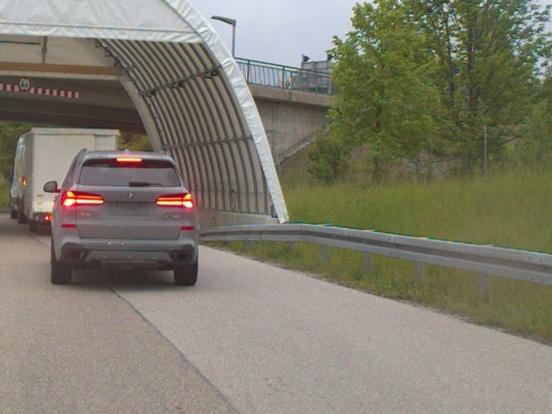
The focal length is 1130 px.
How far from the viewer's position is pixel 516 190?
20245 mm

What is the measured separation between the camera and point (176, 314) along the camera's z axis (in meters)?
11.9

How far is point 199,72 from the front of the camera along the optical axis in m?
28.9

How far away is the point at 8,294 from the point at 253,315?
3.32m

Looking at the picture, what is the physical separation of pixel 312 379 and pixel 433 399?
3.14ft

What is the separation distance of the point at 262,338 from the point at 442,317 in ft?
8.78

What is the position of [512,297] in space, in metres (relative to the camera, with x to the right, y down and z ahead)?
(2.88, 1.05, 14.26)

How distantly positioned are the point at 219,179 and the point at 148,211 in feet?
55.3

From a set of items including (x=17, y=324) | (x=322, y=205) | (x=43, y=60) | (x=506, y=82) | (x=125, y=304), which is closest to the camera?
(x=17, y=324)

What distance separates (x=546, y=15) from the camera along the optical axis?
4200 cm

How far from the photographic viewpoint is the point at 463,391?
317 inches

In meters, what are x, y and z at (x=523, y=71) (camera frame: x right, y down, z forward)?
(8.93, -4.72, 41.96)

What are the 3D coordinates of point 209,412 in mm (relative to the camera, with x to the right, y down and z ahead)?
(-425, 1234, 7147)

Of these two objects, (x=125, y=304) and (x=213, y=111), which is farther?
(x=213, y=111)

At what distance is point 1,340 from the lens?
9.74 m

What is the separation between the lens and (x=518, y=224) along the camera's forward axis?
16935mm

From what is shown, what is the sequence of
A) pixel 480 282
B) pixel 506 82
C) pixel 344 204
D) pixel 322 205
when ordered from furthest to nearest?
1. pixel 506 82
2. pixel 322 205
3. pixel 344 204
4. pixel 480 282

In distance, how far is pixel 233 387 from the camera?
797cm

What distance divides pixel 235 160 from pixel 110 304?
1668cm

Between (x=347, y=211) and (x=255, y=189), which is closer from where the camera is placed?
(x=347, y=211)

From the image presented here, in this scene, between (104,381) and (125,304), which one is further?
(125,304)

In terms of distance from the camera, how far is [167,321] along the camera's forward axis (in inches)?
447

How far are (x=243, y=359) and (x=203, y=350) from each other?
1.92ft
